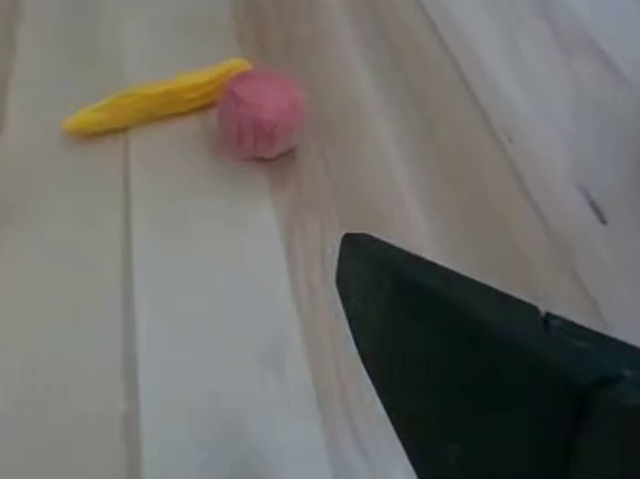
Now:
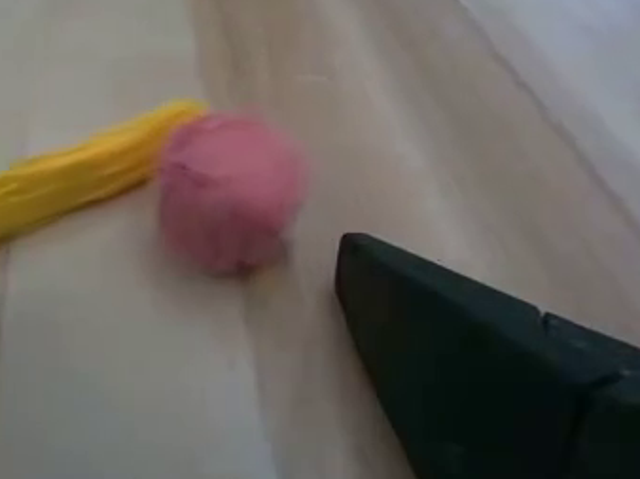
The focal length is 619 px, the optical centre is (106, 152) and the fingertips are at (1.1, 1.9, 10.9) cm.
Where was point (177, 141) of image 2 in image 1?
[233, 78]
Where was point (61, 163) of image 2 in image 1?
[160, 89]
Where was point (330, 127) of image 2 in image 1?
[319, 70]
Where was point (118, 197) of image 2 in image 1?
[192, 112]
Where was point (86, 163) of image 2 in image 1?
[175, 91]
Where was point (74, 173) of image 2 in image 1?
[168, 96]
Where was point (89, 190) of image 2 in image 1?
[177, 106]
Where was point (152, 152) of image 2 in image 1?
[217, 87]
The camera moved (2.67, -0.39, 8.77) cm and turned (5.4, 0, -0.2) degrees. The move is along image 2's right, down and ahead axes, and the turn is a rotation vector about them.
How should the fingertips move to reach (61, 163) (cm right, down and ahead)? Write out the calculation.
Match in image 1: (160, 89)
Lens distortion: small
Corrected for the turn = (160, 89) rotated by (-5.4, 0, 0.2) degrees = (160, 148)
Disparity in x = 160 - 61 = 99 px
Pixels from centre = 160 - 106 = 54 px
Depth = (focal length * move right - pixels from centre * move ahead) / disparity = (619 * 2.67 - 54 * 8.77) / 99 = (1652.73 - 473.58) / 99 = 1179.15 / 99 = 11.9 cm
Right of the camera = (x - centre x) * depth / focal length = (61 - 106) * 11.9 / 619 = -0.9 cm
Down from the camera = (y - centre y) * depth / focal length = (163 - 152) * 11.9 / 619 = 0.2 cm
From the fingertips = (right, down, depth) - fingertips = (-0.9, 0.2, 11.9) - (1.1, 1.9, 10.9) = (-2.0, -1.7, 1.0) cm
Would the fingertips close on that exact spot? maybe
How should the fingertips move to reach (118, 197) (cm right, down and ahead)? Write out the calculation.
Match in image 1: (192, 112)
Lens distortion: small
Corrected for the turn = (192, 112) rotated by (-5.4, 0, 0.2) degrees = (192, 171)
Disparity in x = 192 - 118 = 74 px
Pixels from centre = 192 - 106 = 86 px
Depth = (focal length * move right - pixels from centre * move ahead) / disparity = (619 * 2.67 - 86 * 8.77) / 74 = (1652.73 - 754.22) / 74 = 898.51 / 74 = 12.1 cm
Right of the camera = (x - centre x) * depth / focal length = (118 - 106) * 12.1 / 619 = 0.2 cm
Down from the camera = (y - centre y) * depth / focal length = (197 - 152) * 12.1 / 619 = 0.9 cm
From the fingertips = (right, down, depth) - fingertips = (0.2, 0.9, 12.1) - (1.1, 1.9, 10.9) = (-0.9, -1.0, 1.2) cm
Would the fingertips close on that exact spot? maybe
